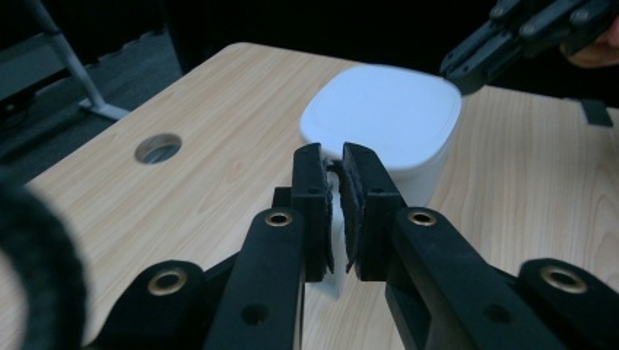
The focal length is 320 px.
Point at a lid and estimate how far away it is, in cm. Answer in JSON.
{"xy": [386, 107], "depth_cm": 16.3}
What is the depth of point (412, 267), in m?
0.065
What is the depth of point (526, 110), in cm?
34.0
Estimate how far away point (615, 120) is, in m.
0.319
